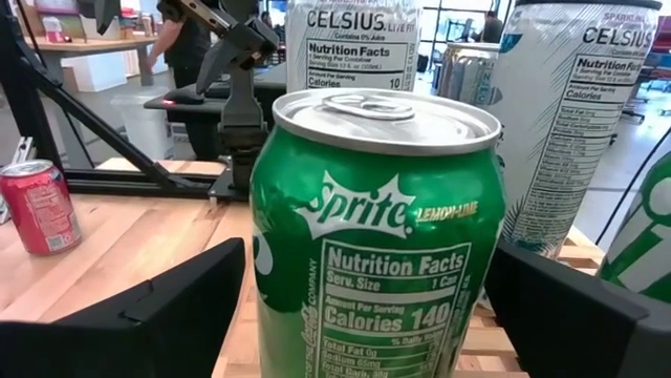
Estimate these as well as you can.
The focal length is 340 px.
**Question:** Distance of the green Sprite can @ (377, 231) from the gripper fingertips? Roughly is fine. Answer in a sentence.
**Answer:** The straight-line distance between the gripper tips and the green Sprite can @ (377, 231) is 4 centimeters.

